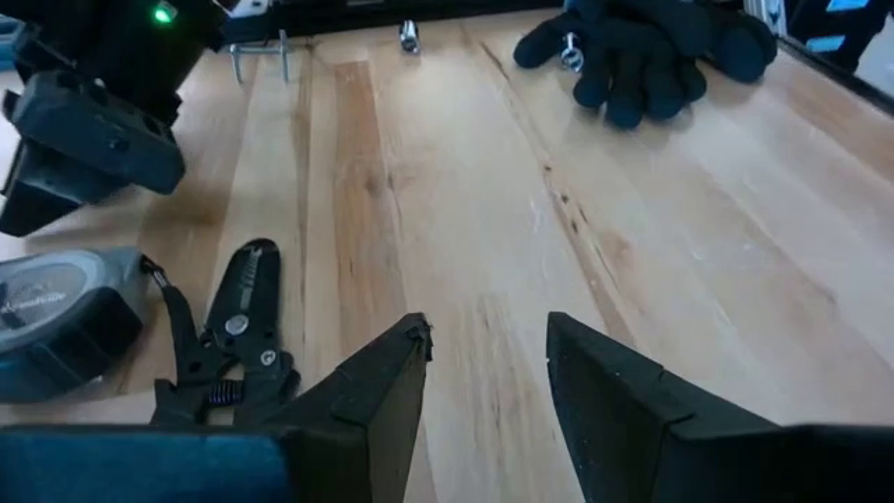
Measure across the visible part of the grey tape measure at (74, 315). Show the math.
Physical span ≈ 5.5 cm
Endpoints: (74, 250), (74, 389)
Span in pixels = 389 − 250 = 139 px
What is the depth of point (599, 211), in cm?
23.2
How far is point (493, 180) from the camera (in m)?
0.25
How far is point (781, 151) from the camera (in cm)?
26.0
